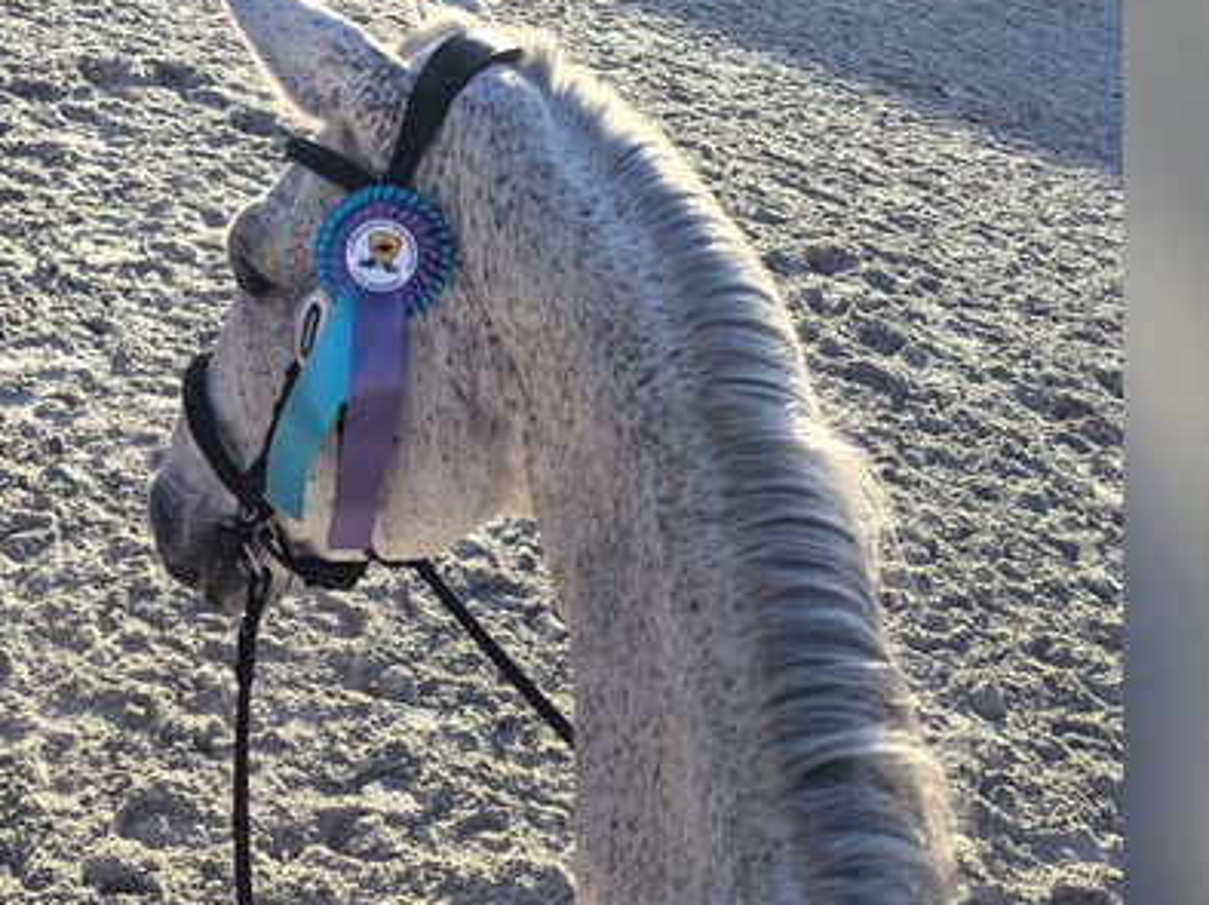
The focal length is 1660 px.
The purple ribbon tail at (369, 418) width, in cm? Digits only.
4
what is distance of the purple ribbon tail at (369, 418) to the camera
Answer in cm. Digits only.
124
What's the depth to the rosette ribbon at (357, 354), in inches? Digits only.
48
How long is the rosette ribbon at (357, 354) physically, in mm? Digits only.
265
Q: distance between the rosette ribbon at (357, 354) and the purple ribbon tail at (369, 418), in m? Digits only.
0.05
